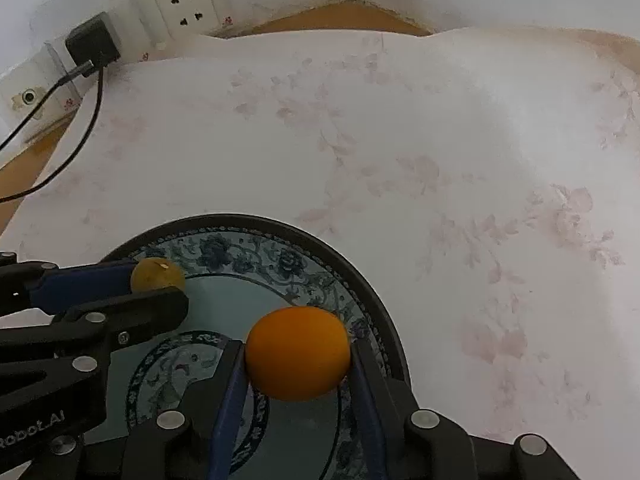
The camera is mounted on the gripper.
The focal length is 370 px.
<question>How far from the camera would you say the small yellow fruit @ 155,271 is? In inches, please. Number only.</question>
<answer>6</answer>
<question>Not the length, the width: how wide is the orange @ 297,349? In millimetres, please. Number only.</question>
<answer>33</answer>
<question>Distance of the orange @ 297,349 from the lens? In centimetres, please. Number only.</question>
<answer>11</answer>
